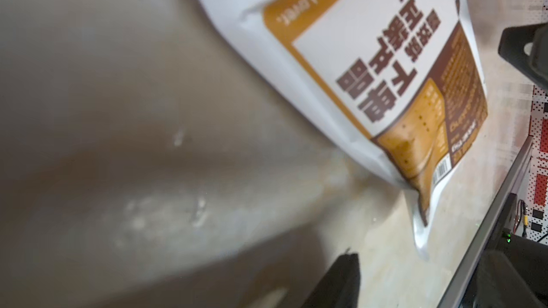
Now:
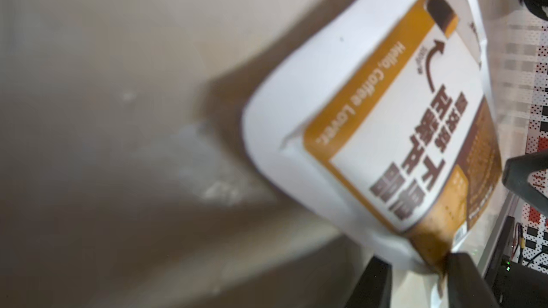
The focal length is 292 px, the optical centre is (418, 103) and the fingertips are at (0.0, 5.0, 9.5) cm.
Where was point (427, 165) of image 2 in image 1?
[397, 69]
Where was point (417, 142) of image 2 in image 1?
[386, 45]
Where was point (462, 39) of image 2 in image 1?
out of view
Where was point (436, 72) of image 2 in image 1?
out of view
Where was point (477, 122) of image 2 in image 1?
[452, 44]
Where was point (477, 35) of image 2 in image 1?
out of view
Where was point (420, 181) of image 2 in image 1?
[389, 83]
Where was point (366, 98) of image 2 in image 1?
out of view
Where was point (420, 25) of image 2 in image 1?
out of view
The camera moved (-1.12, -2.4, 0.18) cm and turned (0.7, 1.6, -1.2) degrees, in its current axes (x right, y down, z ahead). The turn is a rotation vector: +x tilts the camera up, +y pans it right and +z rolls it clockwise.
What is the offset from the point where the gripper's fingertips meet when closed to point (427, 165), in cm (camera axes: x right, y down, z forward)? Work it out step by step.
In image 1: (397, 69)
Lens distortion: small
Corrected for the turn = (397, 69) rotated by (-0.7, -1.6, 1.2) degrees = (390, 72)
Disparity in y = 72 - 165 = -93 px
Pixels from centre = 72 - 103 = -31 px
Depth = (focal length · move down - pixels from centre · move ahead) / disparity = (292 · (-2.4) - (-31) · 0.18) / (-93) = (-700.8 - (-5.58)) / (-93) = -695.22 / (-93) = 7.5 cm
Right of the camera = (x - centre x) · depth / focal length = (427 - 418) · 7.5 / 292 = 0.2 cm
Down from the camera = (y - centre y) · depth / focal length = (165 - 103) · 7.5 / 292 = 1.6 cm
Offset = (right, down, depth) - fingertips = (0.2, 1.6, 7.5) - (0.0, 5.0, 9.5) = (0.2, -3.4, -2.0) cm
Between the fingers? no
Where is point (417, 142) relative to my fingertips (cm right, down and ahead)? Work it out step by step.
In image 1: (386, 45)
Lens distortion: small
Corrected for the turn = (386, 45) rotated by (-0.7, -1.6, 1.2) degrees = (379, 48)
Disparity in y = 48 - 142 = -94 px
Pixels from centre = 48 - 103 = -55 px
Depth = (focal length · move down - pixels from centre · move ahead) / disparity = (292 · (-2.4) - (-55) · 0.18) / (-94) = (-700.8 - (-9.9)) / (-94) = -690.9 / (-94) = 7.3 cm
Right of the camera = (x - centre x) · depth / focal length = (417 - 418) · 7.3 / 292 = 0.0 cm
Down from the camera = (y - centre y) · depth / focal length = (142 - 103) · 7.3 / 292 = 1.0 cm
Offset = (right, down, depth) - fingertips = (0.0, 1.0, 7.3) - (0.0, 5.0, 9.5) = (0.0, -4.0, -2.2) cm
Between the fingers? no
